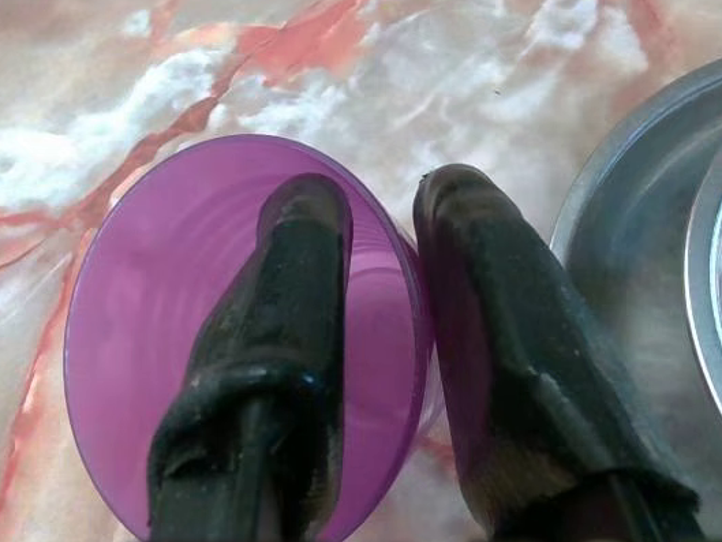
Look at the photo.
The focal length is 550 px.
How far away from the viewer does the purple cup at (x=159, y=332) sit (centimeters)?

12.4

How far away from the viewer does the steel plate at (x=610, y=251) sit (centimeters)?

16.3

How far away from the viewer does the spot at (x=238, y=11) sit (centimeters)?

26.7

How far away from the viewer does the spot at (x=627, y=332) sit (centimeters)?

15.7

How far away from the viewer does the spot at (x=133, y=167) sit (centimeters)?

23.4

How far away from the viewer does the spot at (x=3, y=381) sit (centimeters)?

19.9

